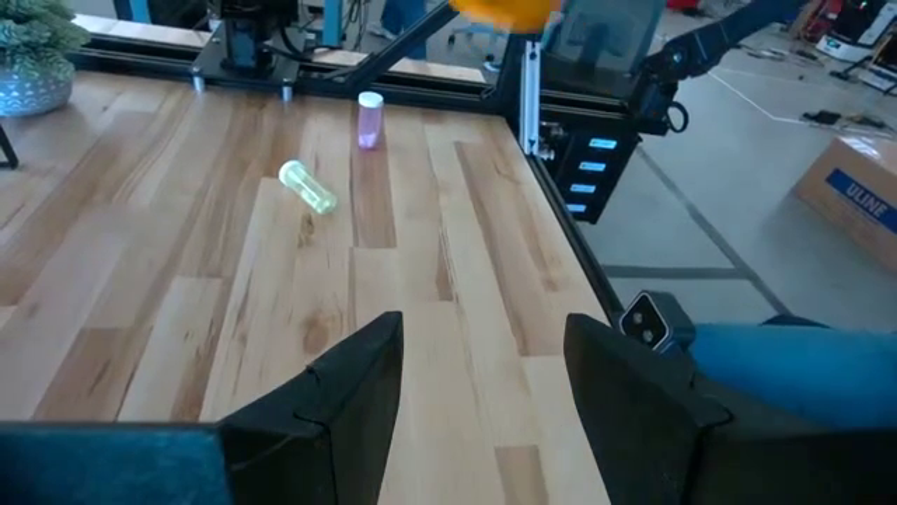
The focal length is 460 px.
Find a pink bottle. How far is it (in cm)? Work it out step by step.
Position in the image: (370, 118)
Endpoints: (370, 91), (370, 149)
Apparent size = 149 − 91 = 58 px
Physical size ≈ 6.5 cm
Distance from the camera = focal length × physical size / apparent size = 460 × 6.5 / 58 = 51.6 cm
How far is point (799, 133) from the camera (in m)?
3.287
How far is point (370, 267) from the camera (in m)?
0.397
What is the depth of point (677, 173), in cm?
242.6
